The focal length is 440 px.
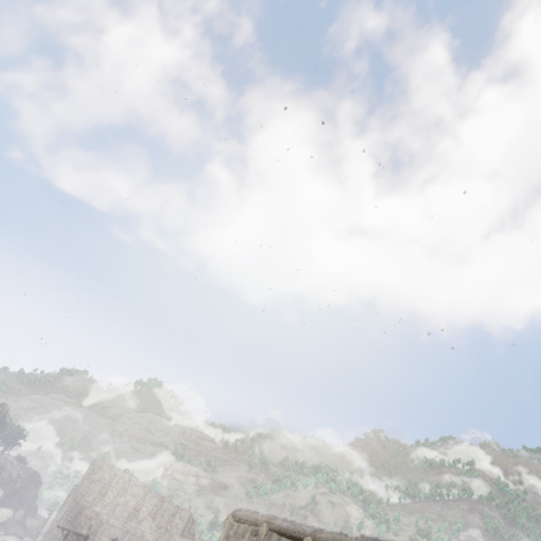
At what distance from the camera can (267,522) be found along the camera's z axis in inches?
575

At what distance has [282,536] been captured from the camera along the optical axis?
13833 millimetres

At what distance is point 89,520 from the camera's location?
54.6m

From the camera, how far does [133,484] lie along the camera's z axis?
71583 mm

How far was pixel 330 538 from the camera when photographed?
12.2 meters

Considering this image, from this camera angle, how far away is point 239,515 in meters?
15.9

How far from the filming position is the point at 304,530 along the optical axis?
1318 centimetres
